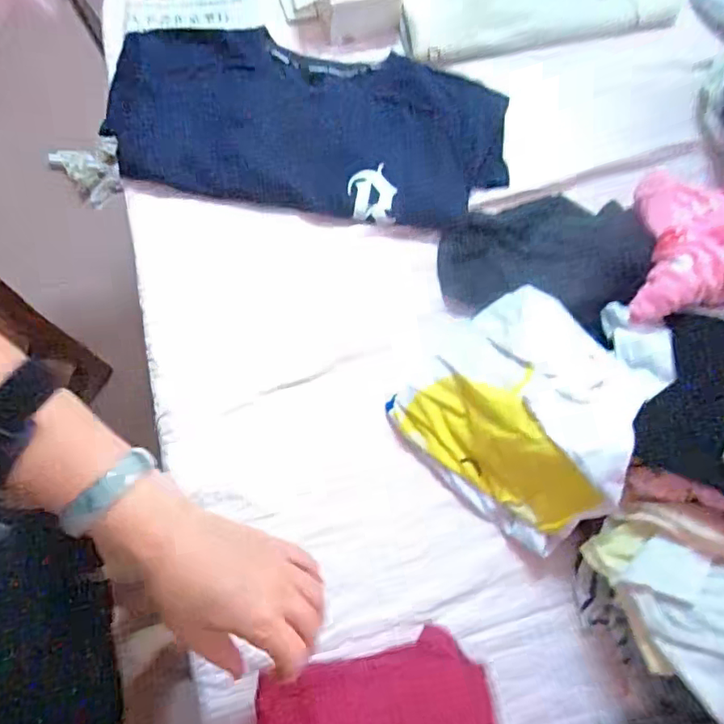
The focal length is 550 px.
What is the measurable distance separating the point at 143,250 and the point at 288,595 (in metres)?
0.427

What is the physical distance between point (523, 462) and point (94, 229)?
1.047 metres

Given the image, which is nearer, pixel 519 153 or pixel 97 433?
pixel 97 433

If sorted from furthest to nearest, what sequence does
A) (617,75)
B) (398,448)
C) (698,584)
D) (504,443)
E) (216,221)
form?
(617,75) → (216,221) → (398,448) → (504,443) → (698,584)

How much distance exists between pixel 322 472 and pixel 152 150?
418 mm

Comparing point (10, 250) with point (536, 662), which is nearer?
point (536, 662)

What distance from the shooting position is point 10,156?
3.453 feet

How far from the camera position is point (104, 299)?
1238mm

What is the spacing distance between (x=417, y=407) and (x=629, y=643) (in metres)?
0.277

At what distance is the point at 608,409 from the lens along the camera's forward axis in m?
0.454

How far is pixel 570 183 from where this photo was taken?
630 millimetres

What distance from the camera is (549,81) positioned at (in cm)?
66.9

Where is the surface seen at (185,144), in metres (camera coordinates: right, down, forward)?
(-0.206, -0.254, 0.647)

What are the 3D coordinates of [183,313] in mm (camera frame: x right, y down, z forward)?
(-189, -52, 587)

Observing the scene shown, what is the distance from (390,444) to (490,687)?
22.5 centimetres

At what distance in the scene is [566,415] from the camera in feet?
1.502

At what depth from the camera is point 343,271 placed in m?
0.594

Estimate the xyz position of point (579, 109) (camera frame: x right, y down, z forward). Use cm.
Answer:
(26.0, -30.2, 66.2)

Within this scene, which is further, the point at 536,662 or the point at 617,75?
the point at 617,75

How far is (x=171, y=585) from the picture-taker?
30.0 centimetres

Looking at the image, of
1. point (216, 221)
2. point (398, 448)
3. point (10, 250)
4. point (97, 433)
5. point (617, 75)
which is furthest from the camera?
point (10, 250)

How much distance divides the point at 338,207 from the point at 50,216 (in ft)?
2.704

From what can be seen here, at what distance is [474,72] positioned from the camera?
26.37 inches
